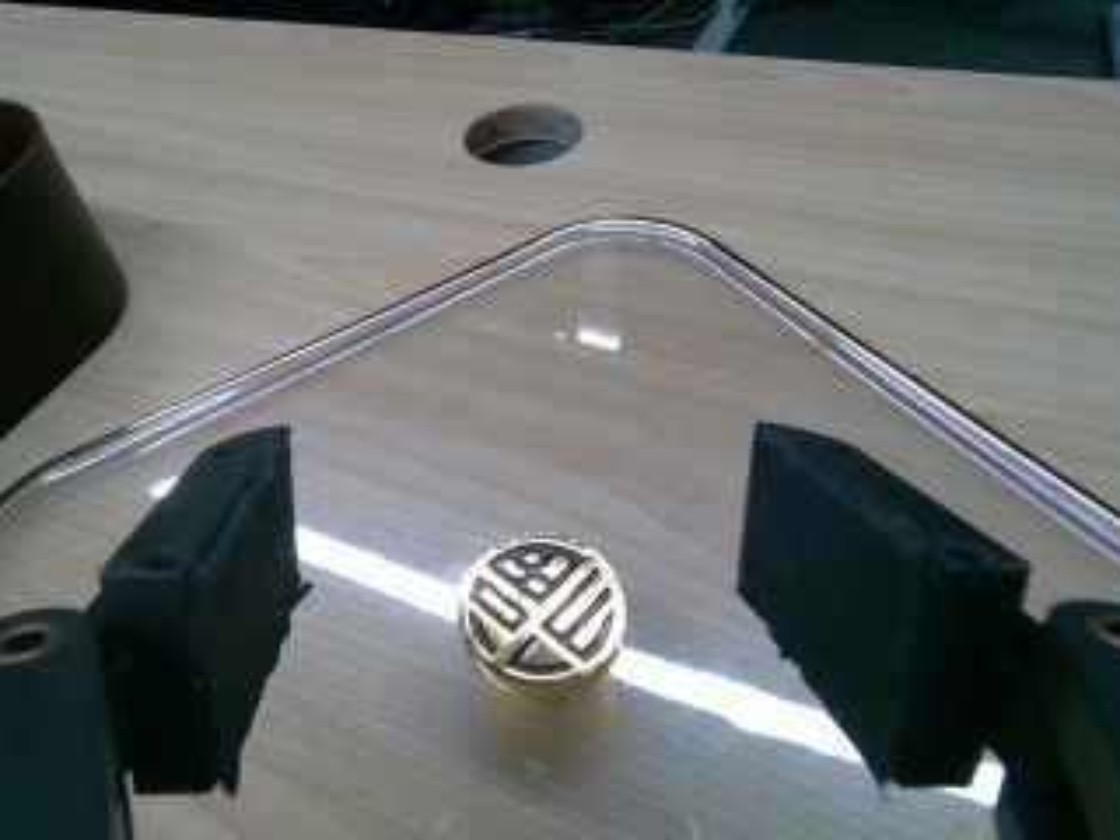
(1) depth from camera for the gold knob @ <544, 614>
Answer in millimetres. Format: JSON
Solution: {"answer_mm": 149}
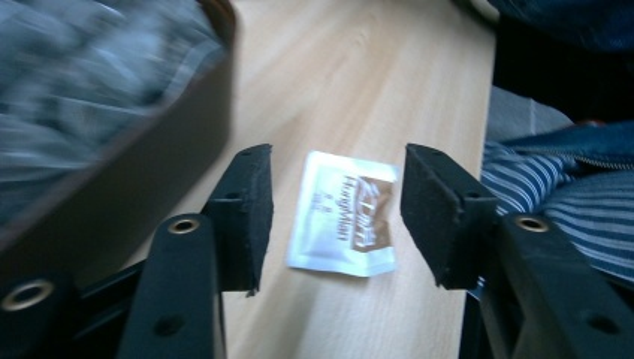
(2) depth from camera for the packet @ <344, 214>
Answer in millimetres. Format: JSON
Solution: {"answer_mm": 172}
